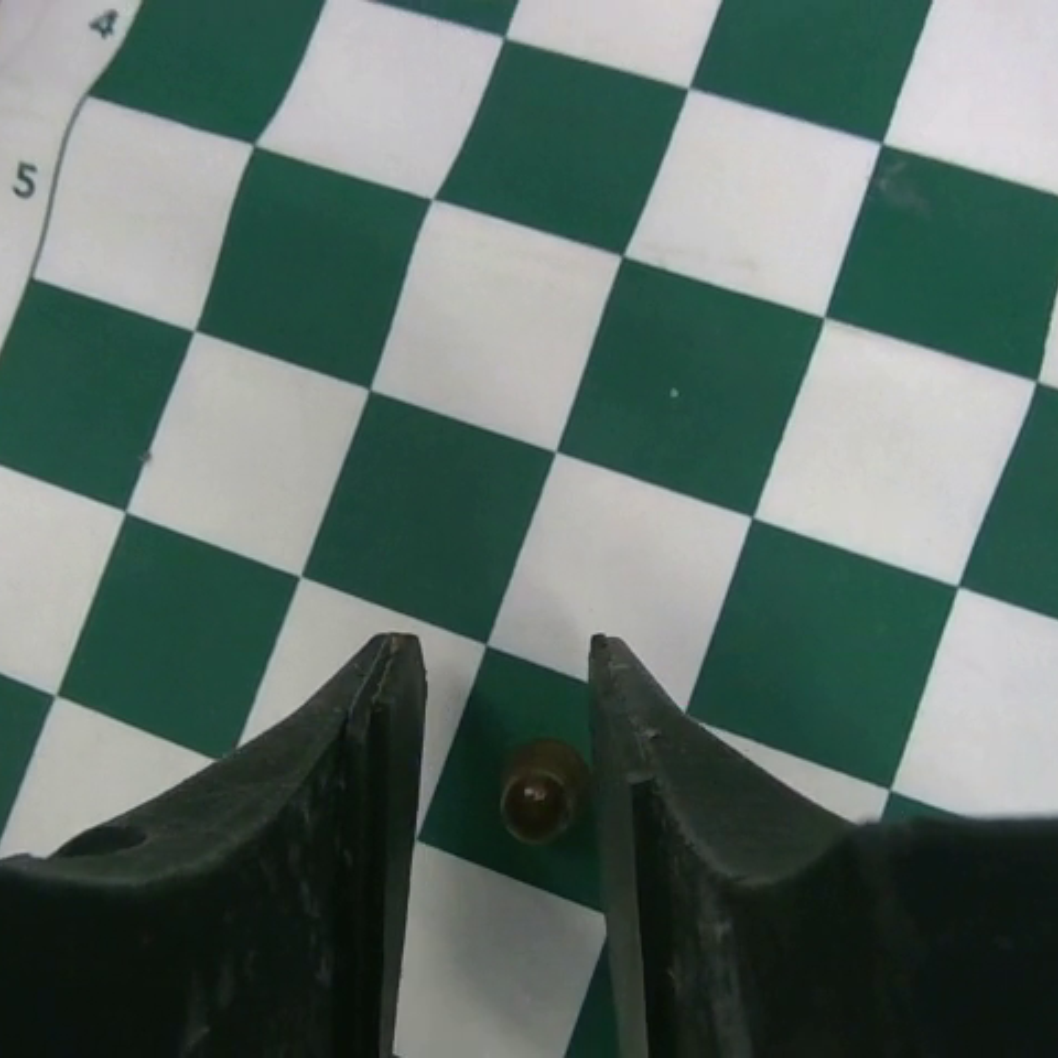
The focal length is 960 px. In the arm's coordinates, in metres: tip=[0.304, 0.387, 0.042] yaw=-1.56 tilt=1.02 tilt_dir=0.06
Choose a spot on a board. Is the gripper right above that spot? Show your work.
Board: at (851, 347)
Spot straight below the gripper: (518, 658)
Gap right in the image ~ 0.061 m
Gap up in the image ~ 0.054 m
Image right, in the arm's axes = (cos(yaw), sin(yaw)) = (cos(-1.56), sin(-1.56)) = (0.011, -1.000)
Image up, in the arm's axes = (-sin(yaw), cos(yaw)) = (1.000, 0.011)
Move = gap right * image right + gap up * image up = 0.061 * (0.011, -1.000) + 0.054 * (1.000, 0.011) = (0.055, -0.060) m
Goal = tip + move = (0.304, 0.387) + (0.055, -0.060) = (0.359, 0.327) m
Distance to move = sqrt(0.055**2 + (-0.060)**2) = 0.081 m
Lined up (within 0.02 m)? 0.081 >= 0.02, so no
